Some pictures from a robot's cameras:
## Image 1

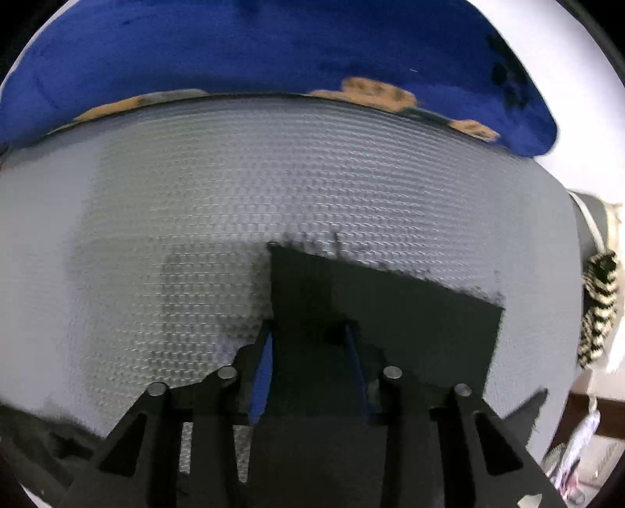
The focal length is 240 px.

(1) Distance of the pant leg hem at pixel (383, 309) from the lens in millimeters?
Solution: The pant leg hem at pixel (383, 309) sits 139 millimetres from the camera.
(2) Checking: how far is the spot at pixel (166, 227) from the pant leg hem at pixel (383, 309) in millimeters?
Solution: The actual distance between the spot at pixel (166, 227) and the pant leg hem at pixel (383, 309) is close to 139 millimetres.
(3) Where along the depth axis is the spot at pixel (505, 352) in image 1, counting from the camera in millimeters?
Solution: The spot at pixel (505, 352) in image 1 lies at roughly 162 millimetres from the camera.
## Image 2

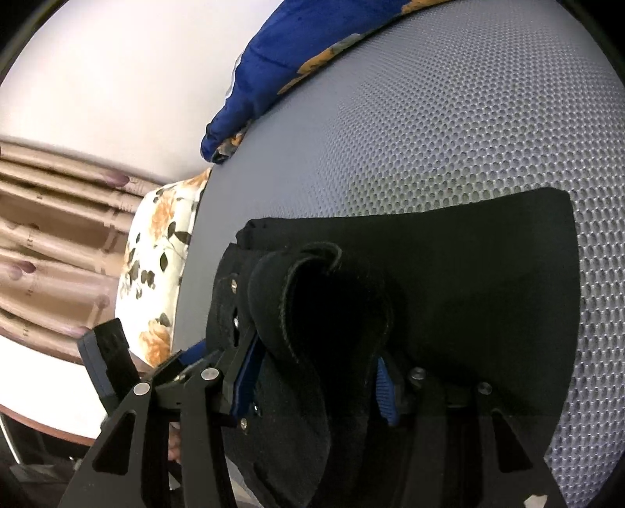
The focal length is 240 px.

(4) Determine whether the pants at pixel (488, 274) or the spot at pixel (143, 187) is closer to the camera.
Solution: Comparing the pants at pixel (488, 274) with the spot at pixel (143, 187), the nearer to the camera is the pants at pixel (488, 274).
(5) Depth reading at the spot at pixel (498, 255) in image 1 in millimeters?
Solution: Looking through the camera, the spot at pixel (498, 255) in image 1 is about 167 millimetres away.
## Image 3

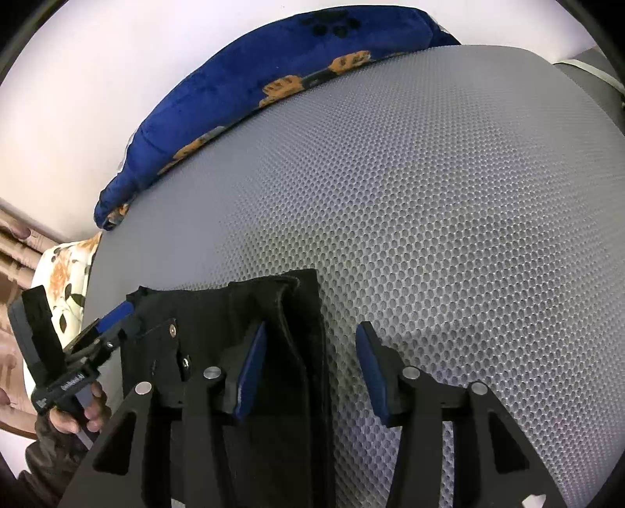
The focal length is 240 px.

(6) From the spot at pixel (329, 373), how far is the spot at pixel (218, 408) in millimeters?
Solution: The segment joining the spot at pixel (329, 373) and the spot at pixel (218, 408) has a length of 88 millimetres.
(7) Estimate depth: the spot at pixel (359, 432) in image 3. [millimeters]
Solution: Looking through the camera, the spot at pixel (359, 432) in image 3 is about 116 millimetres away.
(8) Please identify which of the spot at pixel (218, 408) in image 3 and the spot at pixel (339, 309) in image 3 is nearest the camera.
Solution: The spot at pixel (218, 408) in image 3 and the spot at pixel (339, 309) in image 3 differ in depth, and the closer of them is the spot at pixel (218, 408) in image 3.
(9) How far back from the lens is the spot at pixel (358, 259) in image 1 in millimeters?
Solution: Seen from the camera, the spot at pixel (358, 259) in image 1 lies at a depth of 142 millimetres.
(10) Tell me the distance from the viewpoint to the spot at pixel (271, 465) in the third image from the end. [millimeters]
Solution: The estimated depth of the spot at pixel (271, 465) in the third image from the end from the camera is 116 millimetres.
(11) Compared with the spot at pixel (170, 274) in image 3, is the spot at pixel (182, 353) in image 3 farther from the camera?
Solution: No.
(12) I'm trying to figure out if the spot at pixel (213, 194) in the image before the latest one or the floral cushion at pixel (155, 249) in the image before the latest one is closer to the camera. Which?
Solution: Looking at the spot at pixel (213, 194) in the image before the latest one and the floral cushion at pixel (155, 249) in the image before the latest one, the camera sits closer to the spot at pixel (213, 194) in the image before the latest one.
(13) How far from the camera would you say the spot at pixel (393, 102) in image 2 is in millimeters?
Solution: From the lens, the spot at pixel (393, 102) in image 2 is about 151 millimetres away.
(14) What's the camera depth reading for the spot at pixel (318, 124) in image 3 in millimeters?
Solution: Measured from the camera, the spot at pixel (318, 124) in image 3 is 227 millimetres away.
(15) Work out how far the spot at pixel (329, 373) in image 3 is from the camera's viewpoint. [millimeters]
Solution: Relative to the camera, the spot at pixel (329, 373) in image 3 sits at a depth of 137 millimetres.
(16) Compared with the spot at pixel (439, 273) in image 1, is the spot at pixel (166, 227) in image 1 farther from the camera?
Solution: No.
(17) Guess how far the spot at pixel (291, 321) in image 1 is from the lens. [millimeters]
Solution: The camera is separated from the spot at pixel (291, 321) in image 1 by 129 millimetres.
